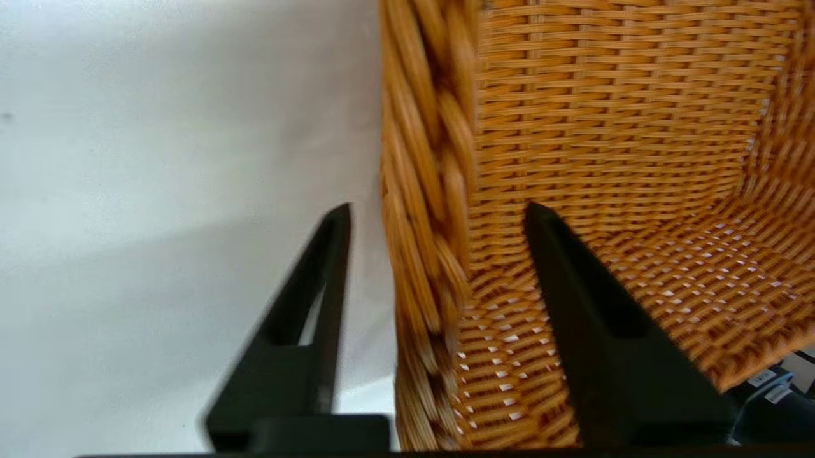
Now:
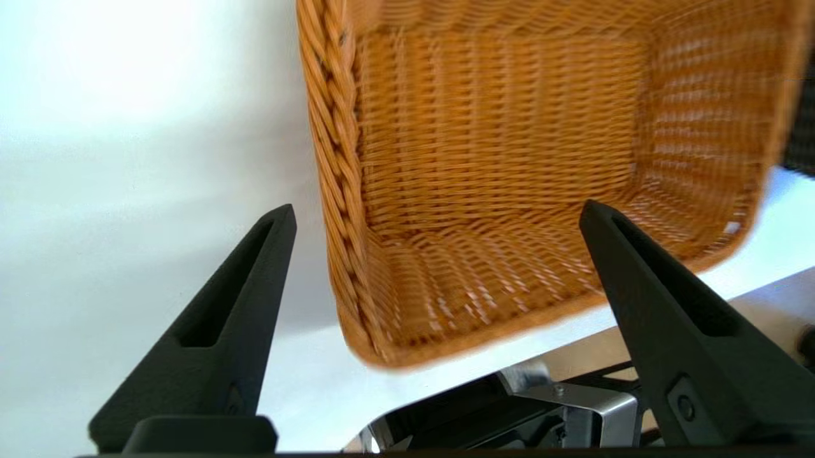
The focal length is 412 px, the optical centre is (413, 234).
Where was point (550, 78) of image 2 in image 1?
[674, 56]
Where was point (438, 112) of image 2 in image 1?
[526, 106]
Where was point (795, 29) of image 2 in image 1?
out of view
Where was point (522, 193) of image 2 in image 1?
[613, 211]
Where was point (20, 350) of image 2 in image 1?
out of view
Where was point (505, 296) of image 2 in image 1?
hidden
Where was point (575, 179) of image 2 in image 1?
[674, 191]
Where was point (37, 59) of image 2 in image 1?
out of view
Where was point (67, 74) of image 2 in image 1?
out of view
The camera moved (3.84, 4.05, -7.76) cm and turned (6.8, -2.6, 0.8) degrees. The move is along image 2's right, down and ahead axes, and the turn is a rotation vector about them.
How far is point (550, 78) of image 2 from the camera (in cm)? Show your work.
Match in image 1: (674, 56)
Lens distortion: small
Without the rotation = (674, 56) rotated by (-6.8, 2.6, -0.8) degrees = (687, 104)
Shift in x = 687 - 550 = 137 px
Pixels from centre = 687 - 413 = 274 px
Depth = (focal length * move right - pixels from centre * move ahead) / shift = (412 * 3.84 - 274 * (-7.76)) / 137 = (1582.08 - (-2126.24)) / 137 = 3708.32 / 137 = 27.1 cm
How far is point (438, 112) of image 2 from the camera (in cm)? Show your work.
Match in image 1: (526, 106)
Lens distortion: small
Without the rotation = (526, 106) rotated by (-6.8, 2.6, -0.8) degrees = (541, 155)
Shift in x = 541 - 438 = 103 px
Pixels from centre = 541 - 413 = 128 px
Depth = (focal length * move right - pixels from centre * move ahead) / shift = (412 * 3.84 - 128 * (-7.76)) / 103 = (1582.08 - (-993.28)) / 103 = 2575.36 / 103 = 25.0 cm
